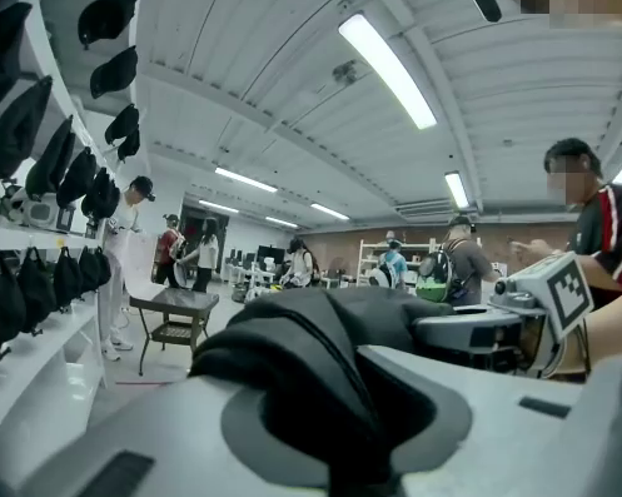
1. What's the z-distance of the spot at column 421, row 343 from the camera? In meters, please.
Roughly 0.14 m.
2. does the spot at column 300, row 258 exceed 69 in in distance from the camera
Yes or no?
Yes.
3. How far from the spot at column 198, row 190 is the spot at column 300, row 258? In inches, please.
Roughly 147 in.
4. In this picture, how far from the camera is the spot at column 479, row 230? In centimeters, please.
Roughly 320 cm.
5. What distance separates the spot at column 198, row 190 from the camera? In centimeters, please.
Roughly 464 cm.
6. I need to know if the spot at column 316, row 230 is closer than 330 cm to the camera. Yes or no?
No.
